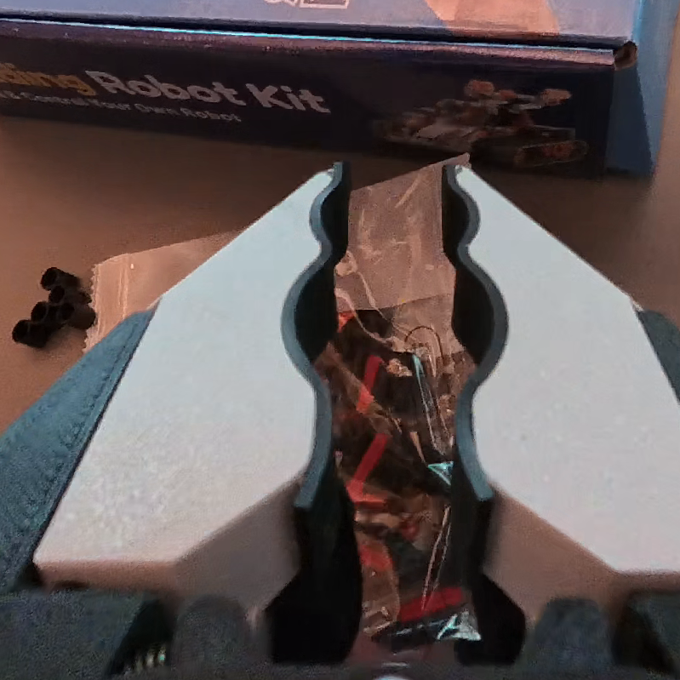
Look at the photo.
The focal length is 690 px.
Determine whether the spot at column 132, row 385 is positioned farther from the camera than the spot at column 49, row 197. no
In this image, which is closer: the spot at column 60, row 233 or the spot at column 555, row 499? spot at column 555, row 499
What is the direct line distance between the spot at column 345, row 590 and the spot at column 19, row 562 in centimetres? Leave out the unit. 12.0
